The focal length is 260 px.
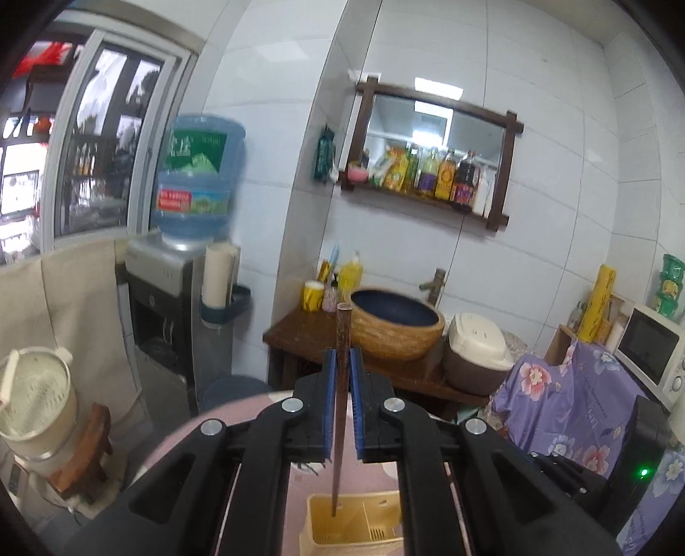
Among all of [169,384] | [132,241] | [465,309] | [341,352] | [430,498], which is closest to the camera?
[430,498]

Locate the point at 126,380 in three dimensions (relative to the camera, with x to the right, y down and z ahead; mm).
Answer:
(-892, 382, 754)

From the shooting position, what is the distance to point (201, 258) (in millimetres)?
666

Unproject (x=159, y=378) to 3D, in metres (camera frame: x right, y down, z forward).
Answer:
(-0.683, 0.338, 0.761)

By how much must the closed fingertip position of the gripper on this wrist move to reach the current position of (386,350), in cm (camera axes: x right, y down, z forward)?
(13.8, 16.3, 67.7)

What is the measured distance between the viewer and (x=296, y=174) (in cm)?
77.5

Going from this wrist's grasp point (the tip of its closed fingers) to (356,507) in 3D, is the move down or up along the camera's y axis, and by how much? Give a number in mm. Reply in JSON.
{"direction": "down", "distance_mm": 242}

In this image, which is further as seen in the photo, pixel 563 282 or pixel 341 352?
pixel 563 282

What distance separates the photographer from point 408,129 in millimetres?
996

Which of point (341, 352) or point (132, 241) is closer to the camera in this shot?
point (341, 352)

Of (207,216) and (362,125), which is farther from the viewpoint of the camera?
(362,125)

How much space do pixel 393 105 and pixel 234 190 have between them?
802 millimetres

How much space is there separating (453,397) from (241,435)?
0.833m

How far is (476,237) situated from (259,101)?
1.037 metres

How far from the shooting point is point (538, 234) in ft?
3.129

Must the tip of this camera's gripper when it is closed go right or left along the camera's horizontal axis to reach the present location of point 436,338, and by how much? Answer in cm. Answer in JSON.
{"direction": "right", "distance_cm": 31.1}

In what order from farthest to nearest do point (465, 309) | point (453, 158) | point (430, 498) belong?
point (465, 309)
point (453, 158)
point (430, 498)

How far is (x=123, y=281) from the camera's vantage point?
2.266ft

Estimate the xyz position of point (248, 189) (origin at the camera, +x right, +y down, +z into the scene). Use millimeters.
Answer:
(-325, -335, 813)

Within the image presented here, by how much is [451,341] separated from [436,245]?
0.494 meters

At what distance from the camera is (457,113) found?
91.3cm

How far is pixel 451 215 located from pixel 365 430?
1.142 m

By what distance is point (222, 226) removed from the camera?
31.19 inches

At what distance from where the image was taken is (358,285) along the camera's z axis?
118.4 cm

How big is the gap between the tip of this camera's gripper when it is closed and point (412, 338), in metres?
0.695

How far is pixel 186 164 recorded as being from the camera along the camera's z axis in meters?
0.585

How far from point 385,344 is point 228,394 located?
61.5 centimetres
